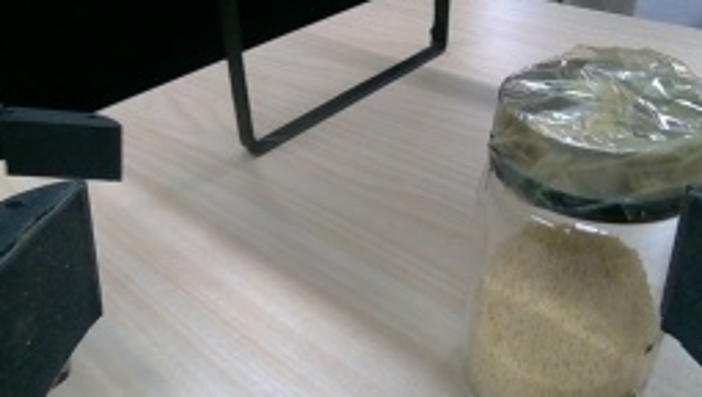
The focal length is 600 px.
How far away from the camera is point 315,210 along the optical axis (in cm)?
29.9

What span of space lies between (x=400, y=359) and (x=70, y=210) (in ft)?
0.561

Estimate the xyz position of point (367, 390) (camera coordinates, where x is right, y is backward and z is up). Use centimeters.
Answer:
(0.5, -21.4, -6.7)

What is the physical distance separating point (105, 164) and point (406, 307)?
0.421 ft

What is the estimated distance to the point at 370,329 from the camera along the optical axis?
0.776ft

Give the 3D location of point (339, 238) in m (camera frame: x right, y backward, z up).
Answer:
(-0.006, -0.282, -0.018)

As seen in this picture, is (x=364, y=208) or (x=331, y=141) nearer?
(x=364, y=208)

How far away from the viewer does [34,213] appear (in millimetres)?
68

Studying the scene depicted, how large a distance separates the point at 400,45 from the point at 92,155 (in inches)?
12.52

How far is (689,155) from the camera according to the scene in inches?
5.47

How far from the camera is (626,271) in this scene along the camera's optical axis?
6.10 inches

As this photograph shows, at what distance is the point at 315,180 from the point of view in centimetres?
32.2

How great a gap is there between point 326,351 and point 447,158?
148 millimetres

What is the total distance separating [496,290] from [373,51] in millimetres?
319

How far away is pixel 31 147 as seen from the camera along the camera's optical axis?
201 millimetres

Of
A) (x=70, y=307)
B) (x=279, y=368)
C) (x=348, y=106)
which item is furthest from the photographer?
(x=348, y=106)

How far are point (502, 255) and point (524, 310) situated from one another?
0.017 m

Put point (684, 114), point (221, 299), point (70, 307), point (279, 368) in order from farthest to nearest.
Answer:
point (221, 299) > point (279, 368) > point (684, 114) > point (70, 307)

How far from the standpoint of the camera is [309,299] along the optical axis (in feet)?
0.822

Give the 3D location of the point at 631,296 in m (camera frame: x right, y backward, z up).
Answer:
(0.072, -0.160, -0.025)

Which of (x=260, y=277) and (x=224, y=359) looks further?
(x=260, y=277)

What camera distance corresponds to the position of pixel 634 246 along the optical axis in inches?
5.91

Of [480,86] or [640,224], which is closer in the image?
[640,224]
